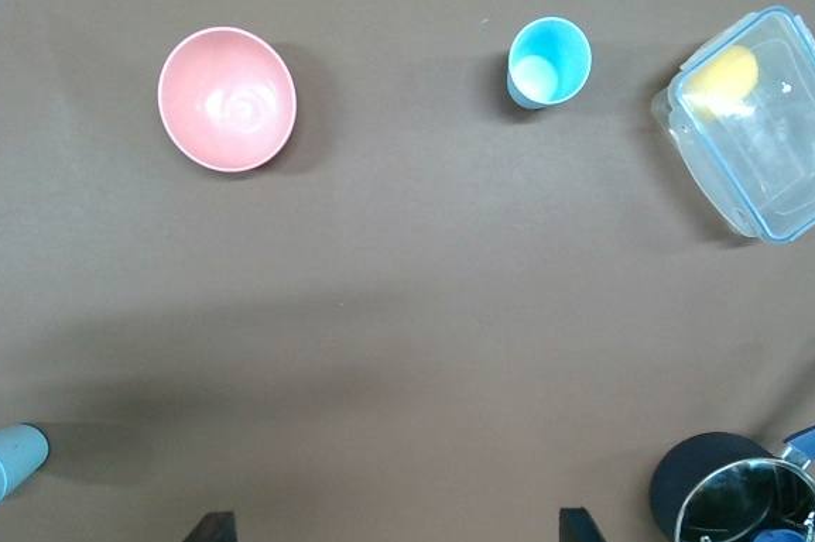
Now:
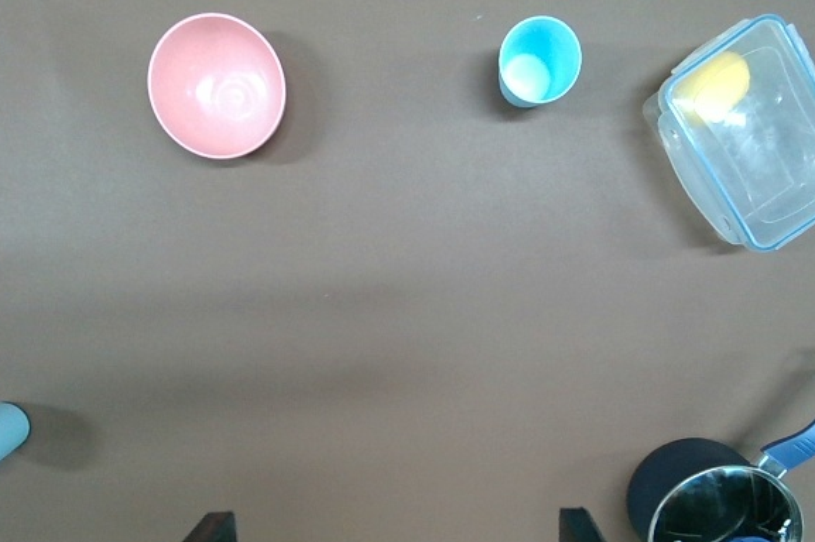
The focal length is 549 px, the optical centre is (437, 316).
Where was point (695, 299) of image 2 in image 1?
[711, 293]
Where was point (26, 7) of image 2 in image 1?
[33, 29]
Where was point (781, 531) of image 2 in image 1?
[807, 522]
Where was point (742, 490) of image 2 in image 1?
[766, 482]
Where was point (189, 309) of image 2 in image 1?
[205, 323]
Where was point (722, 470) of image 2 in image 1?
[746, 463]
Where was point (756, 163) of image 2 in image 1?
[768, 154]
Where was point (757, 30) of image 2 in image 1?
[765, 23]
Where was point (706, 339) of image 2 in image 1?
[723, 332]
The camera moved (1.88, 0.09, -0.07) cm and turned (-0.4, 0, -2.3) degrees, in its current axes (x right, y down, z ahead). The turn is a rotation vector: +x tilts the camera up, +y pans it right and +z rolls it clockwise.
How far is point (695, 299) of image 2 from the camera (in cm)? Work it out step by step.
Match in image 1: (711, 293)
Lens distortion: small
Corrected for the turn = (711, 293) rotated by (0.4, 0, 2.3) degrees = (712, 300)
Disparity in x = 712 - 695 = 17 px
Pixels from centre = 712 - 437 = 275 px
Depth = (focal length · move right - pixels from centre · move ahead) / disparity = (549 · 1.88 - 275 · (-0.07)) / 17 = (1032.12 - (-19.25)) / 17 = 1051.37 / 17 = 61.8 cm
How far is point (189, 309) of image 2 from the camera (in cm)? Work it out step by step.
Match in image 1: (205, 323)
Lens distortion: small
Corrected for the turn = (205, 323) rotated by (0.4, 0, 2.3) degrees = (205, 310)
Disparity in x = 205 - 189 = 16 px
Pixels from centre = 205 - 437 = -232 px
Depth = (focal length · move right - pixels from centre · move ahead) / disparity = (549 · 1.88 - (-232) · (-0.07)) / 16 = (1032.12 - 16.24) / 16 = 1015.88 / 16 = 63.5 cm
